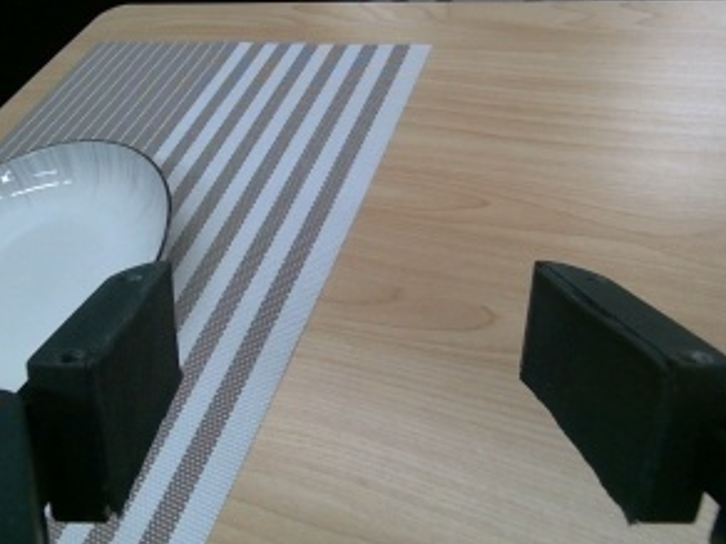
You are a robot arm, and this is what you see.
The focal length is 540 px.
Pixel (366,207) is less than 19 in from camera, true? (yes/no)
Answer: Yes
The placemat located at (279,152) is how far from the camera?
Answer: 12.7 in
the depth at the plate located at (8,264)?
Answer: 11.7 in
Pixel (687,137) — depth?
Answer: 10.9 in
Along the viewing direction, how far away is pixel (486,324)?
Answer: 9.2 in
